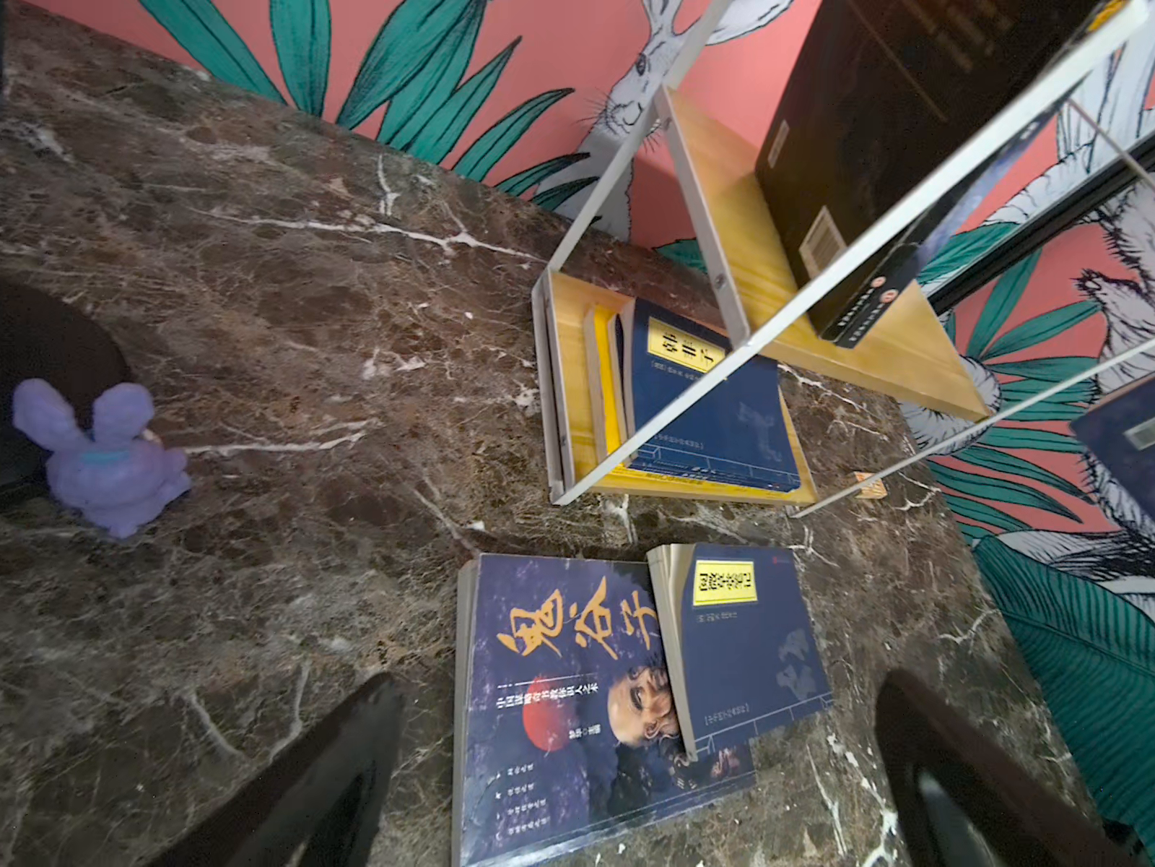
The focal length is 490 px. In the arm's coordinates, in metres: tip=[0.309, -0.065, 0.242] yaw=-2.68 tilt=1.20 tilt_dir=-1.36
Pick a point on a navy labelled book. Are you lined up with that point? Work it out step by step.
Navy labelled book: pixel (748, 678)
Where the gripper would land, going straight down: (390, 780)
Error right in the picture ≈ 0.237 m
Error up in the picture ≈ 0.063 m
Picture right, in the arm's axes = (cos(yaw), sin(yaw)) = (cos(-2.68), sin(-2.68)) = (-0.895, -0.445)
Picture up, in the arm's axes = (-sin(yaw), cos(yaw)) = (0.445, -0.895)
Move = error right * picture right + error up * picture up = 0.237 * (-0.895, -0.445) + 0.063 * (0.445, -0.895) = (-0.184, -0.162) m
New position = tip + move = (0.309, -0.065) + (-0.184, -0.162) = (0.125, -0.227) m
Length of the move = sqrt((-0.184)^2 + (-0.162)^2) = 0.245 m
Lined up (within 0.02 m)? 0.245 >= 0.02, so no
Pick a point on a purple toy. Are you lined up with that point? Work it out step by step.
Purple toy: pixel (118, 477)
Where the gripper would land, going straight down: (390, 780)
Error right in the picture ≈ -0.145 m
Error up in the picture ≈ 0.091 m
Picture right, in the arm's axes = (cos(yaw), sin(yaw)) = (cos(-2.68), sin(-2.68)) = (-0.895, -0.445)
Picture up, in the arm's axes = (-sin(yaw), cos(yaw)) = (0.445, -0.895)
Move = error right * picture right + error up * picture up = -0.145 * (-0.895, -0.445) + 0.091 * (0.445, -0.895) = (0.170, -0.017) m
New position = tip + move = (0.309, -0.065) + (0.170, -0.017) = (0.479, -0.082) m
Length of the move = sqrt(0.170^2 + (-0.017)^2) = 0.171 m
Lined up (within 0.02 m)? 0.171 >= 0.02, so no
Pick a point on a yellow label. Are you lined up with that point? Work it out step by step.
Yellow label: pixel (724, 579)
Where the gripper would land, going straight down: (390, 780)
Error right in the picture ≈ 0.210 m
Error up in the picture ≈ 0.126 m
Picture right, in the arm's axes = (cos(yaw), sin(yaw)) = (cos(-2.68), sin(-2.68)) = (-0.895, -0.445)
Picture up, in the arm's axes = (-sin(yaw), cos(yaw)) = (0.445, -0.895)
Move = error right * picture right + error up * picture up = 0.210 * (-0.895, -0.445) + 0.126 * (0.445, -0.895) = (-0.132, -0.206) m
New position = tip + move = (0.309, -0.065) + (-0.132, -0.206) = (0.177, -0.271) m
Length of the move = sqrt((-0.132)^2 + (-0.206)^2) = 0.245 m
Lined up (within 0.02 m)? 0.245 >= 0.02, so no
